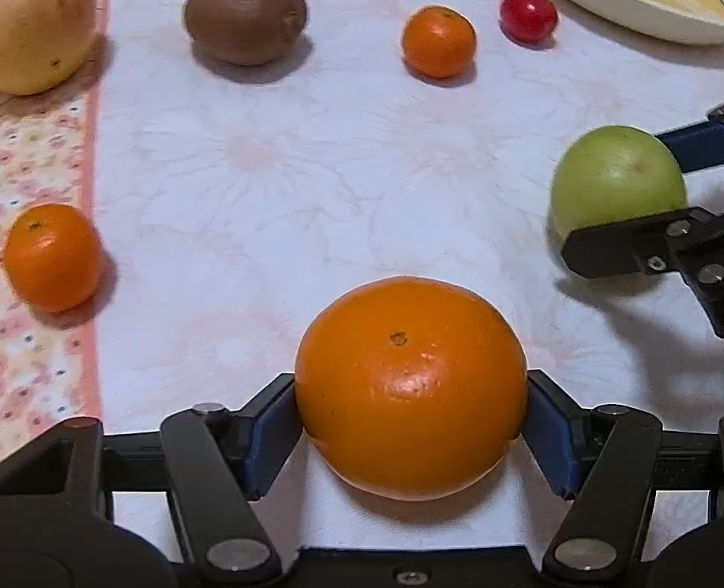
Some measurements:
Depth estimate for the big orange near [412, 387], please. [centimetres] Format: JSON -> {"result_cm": 12.4}
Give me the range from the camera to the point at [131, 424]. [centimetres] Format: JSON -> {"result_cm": 17.1}
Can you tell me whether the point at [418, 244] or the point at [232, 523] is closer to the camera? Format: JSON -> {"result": "point at [232, 523]"}
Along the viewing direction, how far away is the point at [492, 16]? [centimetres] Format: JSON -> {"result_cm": 30.6}
